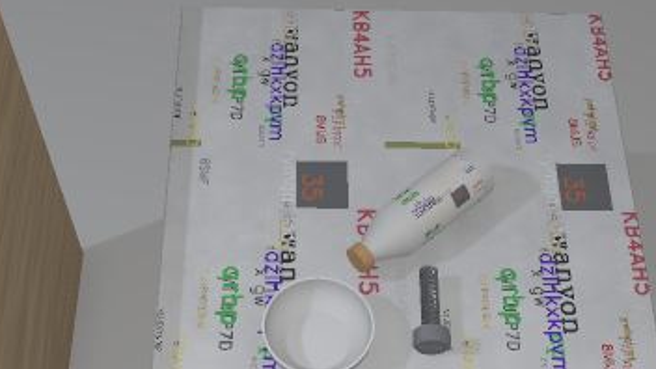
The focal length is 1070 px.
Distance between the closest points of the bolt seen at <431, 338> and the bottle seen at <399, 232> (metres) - 0.019 meters
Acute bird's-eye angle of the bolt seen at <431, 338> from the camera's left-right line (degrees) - 90 deg
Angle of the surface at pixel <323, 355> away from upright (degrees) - 90 deg
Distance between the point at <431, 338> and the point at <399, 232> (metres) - 0.119 meters
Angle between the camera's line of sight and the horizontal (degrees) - 55 deg
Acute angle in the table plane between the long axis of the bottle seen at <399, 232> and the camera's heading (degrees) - 47 deg
